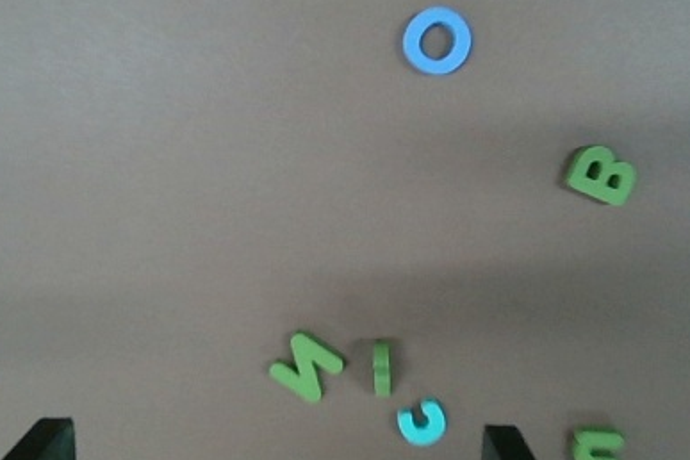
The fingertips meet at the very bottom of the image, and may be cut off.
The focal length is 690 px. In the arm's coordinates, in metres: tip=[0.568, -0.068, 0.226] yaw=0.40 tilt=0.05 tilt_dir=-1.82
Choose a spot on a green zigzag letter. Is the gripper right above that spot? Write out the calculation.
Green zigzag letter: at (311, 353)
Spot straight below the gripper: (316, 262)
Offset right in the picture ≈ -0.003 m
Offset up in the picture ≈ -0.049 m
Picture right, in the arm's axes = (cos(yaw), sin(yaw)) = (cos(0.40), sin(0.40)) = (0.921, 0.389)
Picture up, in the arm's axes = (-sin(yaw), cos(yaw)) = (-0.389, 0.921)
Move = offset right × picture right + offset up × picture up = -0.003 × (0.921, 0.389) + (-0.049) × (-0.389, 0.921) = (0.016, -0.046) m
Target = tip + move = (0.568, -0.068) + (0.016, -0.046) = (0.584, -0.114) m
Length of the move = √(0.016² + (-0.046)²) = 0.049 m
Lined up (within 0.02 m)? 0.049 ≥ 0.02, so no
